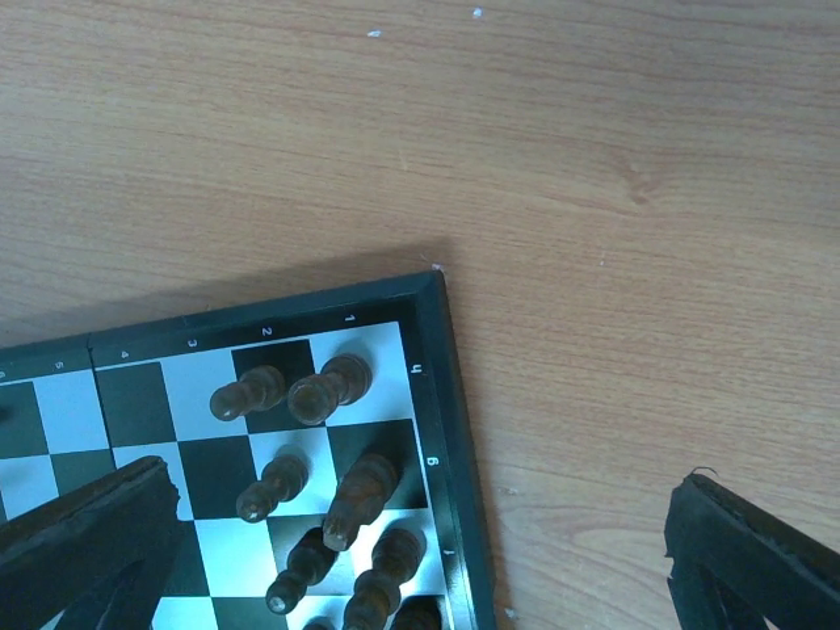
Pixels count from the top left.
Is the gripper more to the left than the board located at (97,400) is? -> no
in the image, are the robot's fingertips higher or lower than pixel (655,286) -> lower
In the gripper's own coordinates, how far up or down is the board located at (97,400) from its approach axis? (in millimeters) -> 46mm down
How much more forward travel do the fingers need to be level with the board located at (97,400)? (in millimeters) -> 93mm
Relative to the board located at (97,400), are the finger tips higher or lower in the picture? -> lower
